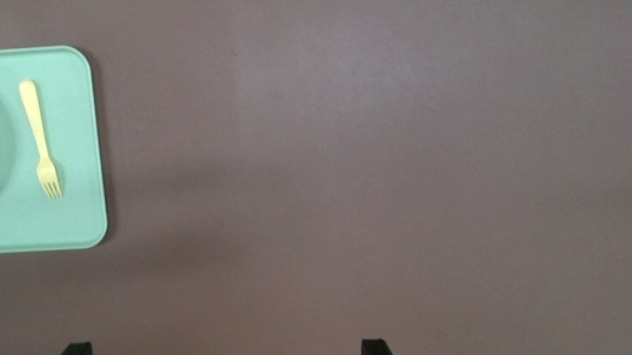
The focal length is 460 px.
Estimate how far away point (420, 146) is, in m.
0.593
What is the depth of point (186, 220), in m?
0.615
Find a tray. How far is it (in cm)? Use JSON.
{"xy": [11, 218], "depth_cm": 61.6}
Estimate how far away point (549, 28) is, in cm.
56.7
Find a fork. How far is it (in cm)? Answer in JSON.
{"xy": [45, 171], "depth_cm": 60.2}
